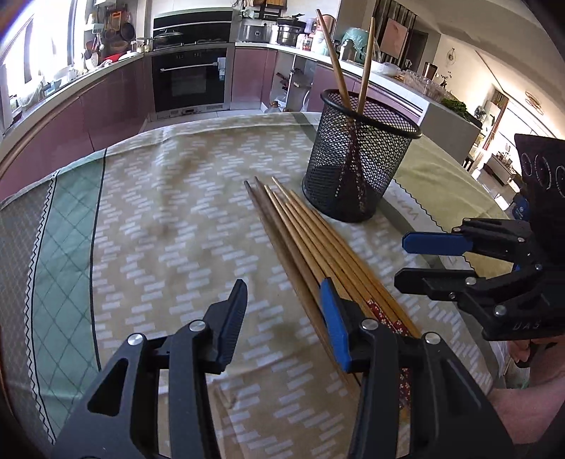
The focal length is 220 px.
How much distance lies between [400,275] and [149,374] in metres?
0.14

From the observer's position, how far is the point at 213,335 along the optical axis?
0.243 ft

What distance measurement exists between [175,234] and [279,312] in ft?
0.32

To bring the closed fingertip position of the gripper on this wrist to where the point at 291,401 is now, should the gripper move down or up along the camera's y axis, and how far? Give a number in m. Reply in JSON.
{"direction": "down", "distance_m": 0.064}

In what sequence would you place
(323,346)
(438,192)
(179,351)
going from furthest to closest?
1. (438,192)
2. (323,346)
3. (179,351)

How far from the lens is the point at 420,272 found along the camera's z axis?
0.11 meters

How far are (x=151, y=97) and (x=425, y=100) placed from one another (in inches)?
88.65

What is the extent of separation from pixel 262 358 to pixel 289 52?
1907 mm

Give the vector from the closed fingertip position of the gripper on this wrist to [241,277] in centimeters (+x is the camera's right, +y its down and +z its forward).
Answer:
(-2.9, -0.2, 1.2)

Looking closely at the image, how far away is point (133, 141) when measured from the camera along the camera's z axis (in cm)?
20.7

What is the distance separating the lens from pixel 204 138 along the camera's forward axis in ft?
0.77

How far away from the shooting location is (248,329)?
4.76 inches

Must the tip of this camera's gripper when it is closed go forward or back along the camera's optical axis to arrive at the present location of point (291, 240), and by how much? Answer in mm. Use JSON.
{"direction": "forward", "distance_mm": 38}

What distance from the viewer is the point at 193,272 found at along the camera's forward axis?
13.9cm

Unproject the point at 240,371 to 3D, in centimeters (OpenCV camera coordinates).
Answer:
(-2.5, 8.1, 10.3)

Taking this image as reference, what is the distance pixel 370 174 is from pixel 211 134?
191 mm

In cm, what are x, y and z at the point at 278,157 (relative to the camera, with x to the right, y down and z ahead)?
(-0.6, -8.3, 24.3)

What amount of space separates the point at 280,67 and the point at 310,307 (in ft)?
6.75

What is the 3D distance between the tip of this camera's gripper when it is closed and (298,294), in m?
0.02

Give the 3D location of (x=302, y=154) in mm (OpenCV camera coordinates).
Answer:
(23, -90, 255)

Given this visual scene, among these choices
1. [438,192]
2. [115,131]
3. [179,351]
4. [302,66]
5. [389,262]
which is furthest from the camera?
[302,66]

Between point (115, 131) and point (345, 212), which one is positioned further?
point (115, 131)

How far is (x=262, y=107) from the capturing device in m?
2.12

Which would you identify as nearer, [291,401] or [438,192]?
[291,401]

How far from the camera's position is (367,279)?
0.493 feet

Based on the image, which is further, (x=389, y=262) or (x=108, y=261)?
(x=389, y=262)

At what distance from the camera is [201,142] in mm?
230
